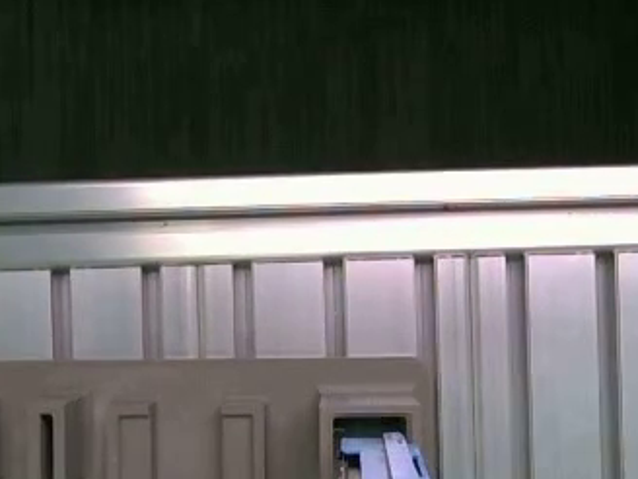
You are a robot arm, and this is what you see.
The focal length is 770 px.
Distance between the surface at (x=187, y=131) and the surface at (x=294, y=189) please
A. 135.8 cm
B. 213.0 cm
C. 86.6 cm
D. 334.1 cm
C
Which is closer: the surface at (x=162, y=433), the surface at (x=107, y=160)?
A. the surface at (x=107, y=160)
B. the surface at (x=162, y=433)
B
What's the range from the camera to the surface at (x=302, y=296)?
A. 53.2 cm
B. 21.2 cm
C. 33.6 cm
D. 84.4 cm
C
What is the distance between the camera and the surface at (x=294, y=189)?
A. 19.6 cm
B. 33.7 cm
B
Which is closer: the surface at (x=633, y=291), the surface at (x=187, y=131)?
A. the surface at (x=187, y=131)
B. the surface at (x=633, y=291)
B
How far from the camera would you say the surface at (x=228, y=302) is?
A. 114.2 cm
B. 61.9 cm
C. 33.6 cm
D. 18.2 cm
C
